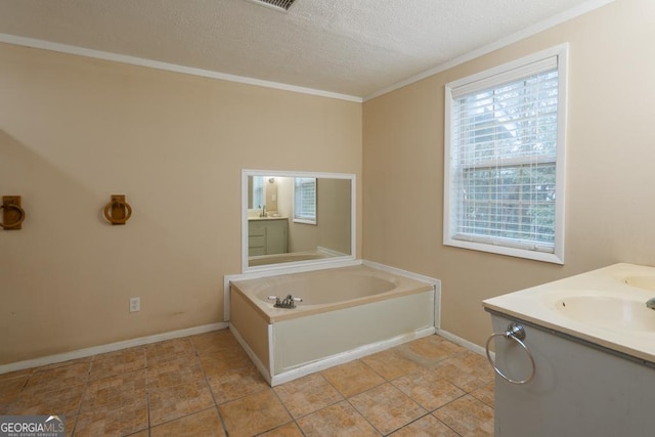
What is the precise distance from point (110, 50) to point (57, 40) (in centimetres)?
30

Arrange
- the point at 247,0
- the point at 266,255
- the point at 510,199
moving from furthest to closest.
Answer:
the point at 266,255
the point at 510,199
the point at 247,0

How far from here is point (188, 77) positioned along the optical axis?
273 centimetres

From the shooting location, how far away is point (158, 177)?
2.66 metres

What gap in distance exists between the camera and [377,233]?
3.43 meters

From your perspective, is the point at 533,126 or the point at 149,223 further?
the point at 149,223

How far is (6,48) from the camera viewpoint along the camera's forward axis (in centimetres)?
216

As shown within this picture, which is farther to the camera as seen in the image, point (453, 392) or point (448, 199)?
point (448, 199)

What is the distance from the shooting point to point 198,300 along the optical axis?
9.34ft

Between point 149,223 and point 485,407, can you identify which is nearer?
point 485,407

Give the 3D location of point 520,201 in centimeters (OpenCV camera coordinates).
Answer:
(130, -12, 220)

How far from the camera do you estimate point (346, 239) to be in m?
3.58

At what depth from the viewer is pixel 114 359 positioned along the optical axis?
238 centimetres

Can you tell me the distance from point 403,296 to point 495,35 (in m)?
1.97

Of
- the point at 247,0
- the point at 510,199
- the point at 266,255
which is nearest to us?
the point at 247,0

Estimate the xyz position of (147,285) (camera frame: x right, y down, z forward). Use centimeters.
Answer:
(-146, 54, 265)

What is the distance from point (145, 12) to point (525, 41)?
92.3 inches

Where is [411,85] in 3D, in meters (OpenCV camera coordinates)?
(0.76, -1.20, 2.95)

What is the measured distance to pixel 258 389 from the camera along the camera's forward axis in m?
2.03

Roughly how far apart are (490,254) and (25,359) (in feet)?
11.0

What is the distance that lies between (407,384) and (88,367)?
7.16ft

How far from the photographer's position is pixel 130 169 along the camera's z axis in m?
2.56

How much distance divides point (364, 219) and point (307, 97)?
4.62 ft
